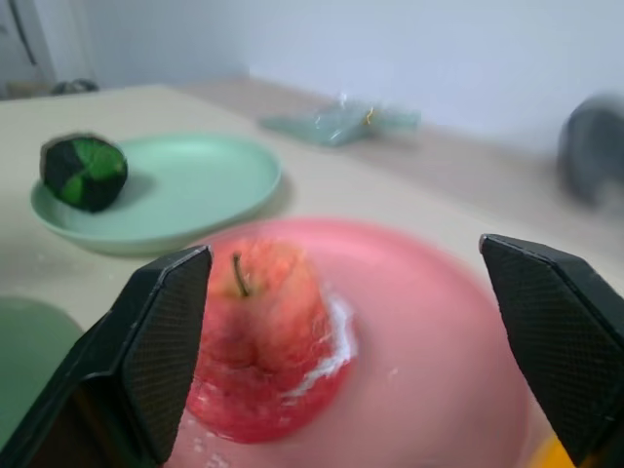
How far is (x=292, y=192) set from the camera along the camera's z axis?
0.353m

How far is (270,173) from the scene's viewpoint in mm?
352

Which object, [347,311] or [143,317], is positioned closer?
[143,317]

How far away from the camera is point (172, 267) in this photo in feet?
0.253

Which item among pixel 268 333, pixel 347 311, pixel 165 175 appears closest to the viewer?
pixel 268 333

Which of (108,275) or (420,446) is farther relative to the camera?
(108,275)

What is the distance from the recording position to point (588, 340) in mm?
63

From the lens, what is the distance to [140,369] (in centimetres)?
6.1

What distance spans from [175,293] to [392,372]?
0.138 m

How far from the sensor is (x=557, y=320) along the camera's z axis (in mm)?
71

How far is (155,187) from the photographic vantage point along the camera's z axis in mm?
348

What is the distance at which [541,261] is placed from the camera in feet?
0.246

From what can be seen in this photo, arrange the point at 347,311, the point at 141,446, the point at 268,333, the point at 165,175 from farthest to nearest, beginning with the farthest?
the point at 165,175 → the point at 347,311 → the point at 268,333 → the point at 141,446

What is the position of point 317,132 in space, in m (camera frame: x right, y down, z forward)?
(0.013, -0.126, 0.479)

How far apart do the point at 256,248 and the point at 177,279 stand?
3.55 inches

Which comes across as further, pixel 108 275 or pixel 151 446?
pixel 108 275

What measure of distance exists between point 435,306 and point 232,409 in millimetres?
125

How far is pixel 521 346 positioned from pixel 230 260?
113 millimetres

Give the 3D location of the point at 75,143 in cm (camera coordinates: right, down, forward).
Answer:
(-17.7, -6.8, 29.2)

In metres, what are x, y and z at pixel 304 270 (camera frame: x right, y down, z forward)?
(-0.001, 0.015, 0.158)

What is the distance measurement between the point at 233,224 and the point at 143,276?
211mm

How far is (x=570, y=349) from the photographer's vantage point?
0.067m

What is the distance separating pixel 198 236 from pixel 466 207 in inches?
9.27
